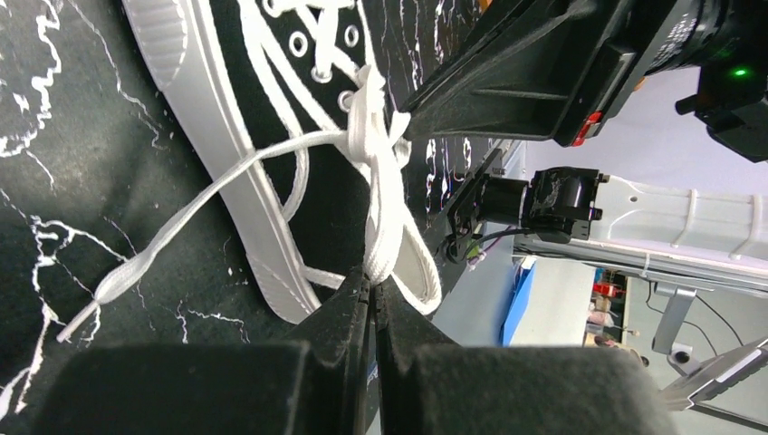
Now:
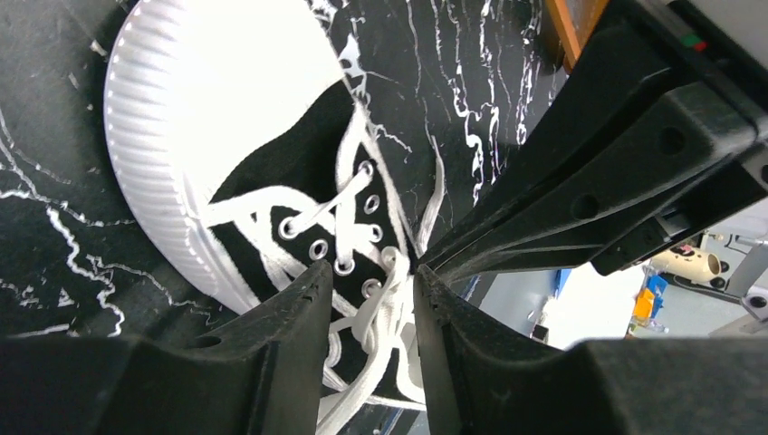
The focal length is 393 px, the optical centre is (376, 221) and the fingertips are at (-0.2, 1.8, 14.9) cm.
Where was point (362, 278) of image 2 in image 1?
[339, 89]
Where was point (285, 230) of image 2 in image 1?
[269, 4]
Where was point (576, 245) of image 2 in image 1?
[543, 92]
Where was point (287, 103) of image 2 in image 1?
out of view
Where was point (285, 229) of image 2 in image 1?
[269, 3]
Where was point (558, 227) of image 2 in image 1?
[536, 32]
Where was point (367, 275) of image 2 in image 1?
[343, 87]
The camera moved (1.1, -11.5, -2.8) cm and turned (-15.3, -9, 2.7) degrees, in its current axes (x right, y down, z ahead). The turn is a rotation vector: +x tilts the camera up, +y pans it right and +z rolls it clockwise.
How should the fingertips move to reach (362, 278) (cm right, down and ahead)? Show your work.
Match in image 1: (339, 89)
Lens distortion: small
With the camera's turn undone = (339, 89) rotated by (15.3, 9, -2.7) degrees = (391, -41)
Shift in y = -41 - 278 = -319 px
Pixels from centre = -41 - 221 = -262 px
Depth = (focal length * move down - pixels from centre * move ahead) / shift = (393 * (-11.5) - (-262) * (-2.8)) / (-319) = (-4519.5 - 733.6) / (-319) = -5253.1 / (-319) = 16.5 cm
Right of the camera = (x - centre x) * depth / focal length = (362 - 376) * 16.5 / 393 = -0.6 cm
Down from the camera = (y - centre y) * depth / focal length = (278 - 221) * 16.5 / 393 = 2.4 cm
Offset = (right, down, depth) - fingertips = (-0.6, 2.4, 16.5) - (-0.2, 1.8, 14.9) = (-0.4, 0.6, 1.6) cm
Would closing now pinch that exact spot? maybe
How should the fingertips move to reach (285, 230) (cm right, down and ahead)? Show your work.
Match in image 1: (269, 4)
Lens distortion: small
With the camera's turn undone = (269, 4) rotated by (15.3, 9, -2.7) degrees = (303, -144)
Shift in y = -144 - 230 = -374 px
Pixels from centre = -144 - 221 = -365 px
Depth = (focal length * move down - pixels from centre * move ahead) / shift = (393 * (-11.5) - (-365) * (-2.8)) / (-374) = (-4519.5 - 1022) / (-374) = -5541.5 / (-374) = 14.8 cm
Right of the camera = (x - centre x) * depth / focal length = (285 - 376) * 14.8 / 393 = -3.4 cm
Down from the camera = (y - centre y) * depth / focal length = (230 - 221) * 14.8 / 393 = 0.3 cm
Offset = (right, down, depth) - fingertips = (-3.4, 0.3, 14.8) - (-0.2, 1.8, 14.9) = (-3.2, -1.5, -0.1) cm
Would closing now pinch that exact spot? maybe
